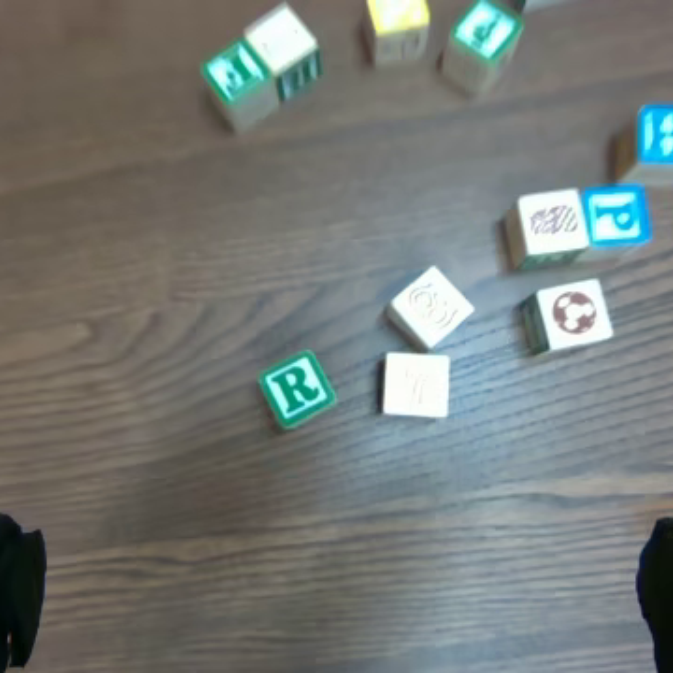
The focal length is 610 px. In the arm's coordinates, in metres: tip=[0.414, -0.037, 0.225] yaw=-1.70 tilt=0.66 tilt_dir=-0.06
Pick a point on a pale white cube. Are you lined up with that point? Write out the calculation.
Pale white cube: pixel (430, 307)
Where the gripper would land if it went straight down: (337, 488)
Gap right in the picture ≈ 0.046 m
Gap up in the picture ≈ 0.088 m
Picture right, in the arm's axes = (cos(yaw), sin(yaw)) = (cos(-1.70), sin(-1.70)) = (-0.129, -0.992)
Picture up, in the arm's axes = (-sin(yaw), cos(yaw)) = (0.992, -0.129)
Move = gap right × picture right + gap up × picture up = 0.046 × (-0.129, -0.992) + 0.088 × (0.992, -0.129) = (0.081, -0.057) m
Target = tip + move = (0.414, -0.037) + (0.081, -0.057) = (0.495, -0.094) m
Distance to move = √(0.081² + (-0.057)²) = 0.099 m
Lined up (within 0.02 m)? 0.099 ≥ 0.02, so no
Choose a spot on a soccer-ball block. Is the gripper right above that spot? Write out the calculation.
Soccer-ball block: pixel (567, 320)
Where the gripper would land if it went straight down: (337, 488)
Gap right in the picture ≈ 0.111 m
Gap up in the picture ≈ 0.081 m
Picture right, in the arm's axes = (cos(yaw), sin(yaw)) = (cos(-1.70), sin(-1.70)) = (-0.129, -0.992)
Picture up, in the arm's axes = (-sin(yaw), cos(yaw)) = (0.992, -0.129)
Move = gap right × picture right + gap up × picture up = 0.111 × (-0.129, -0.992) + 0.081 × (0.992, -0.129) = (0.066, -0.121) m
Target = tip + move = (0.414, -0.037) + (0.066, -0.121) = (0.480, -0.158) m
Distance to move = √(0.066² + (-0.121)²) = 0.138 m
Lined up (within 0.02 m)? 0.138 ≥ 0.02, so no
